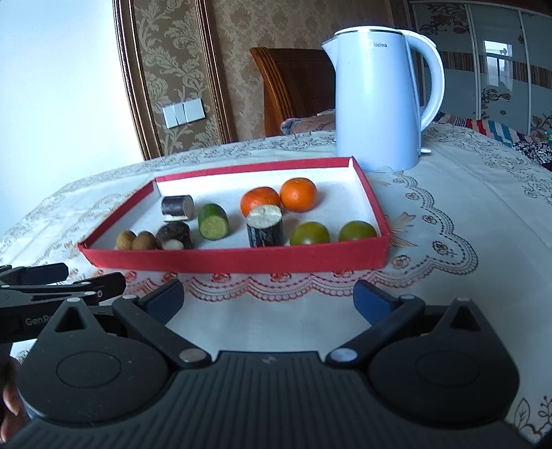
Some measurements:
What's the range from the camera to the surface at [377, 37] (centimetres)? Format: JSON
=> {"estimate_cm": 28.2}
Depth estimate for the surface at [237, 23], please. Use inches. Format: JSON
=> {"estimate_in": 39.6}
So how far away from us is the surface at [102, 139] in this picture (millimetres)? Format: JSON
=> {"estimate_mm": 837}
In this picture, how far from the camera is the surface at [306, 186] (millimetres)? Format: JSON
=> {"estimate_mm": 278}
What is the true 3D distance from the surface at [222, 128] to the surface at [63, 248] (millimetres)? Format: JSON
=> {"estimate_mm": 921}
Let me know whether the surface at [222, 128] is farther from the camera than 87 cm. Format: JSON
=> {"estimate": true}
